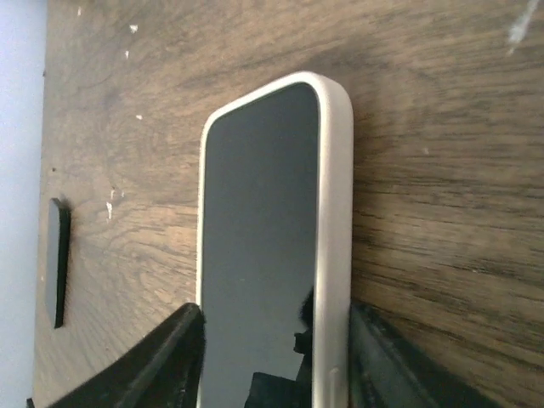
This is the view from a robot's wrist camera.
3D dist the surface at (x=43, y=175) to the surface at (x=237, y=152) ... 20 in
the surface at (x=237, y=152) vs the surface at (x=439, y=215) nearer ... the surface at (x=439, y=215)
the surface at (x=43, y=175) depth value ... 20 in
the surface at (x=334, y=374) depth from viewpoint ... 3 in
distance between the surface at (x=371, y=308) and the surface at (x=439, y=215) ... 1 in
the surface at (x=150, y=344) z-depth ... 3 in
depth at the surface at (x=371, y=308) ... 3 in
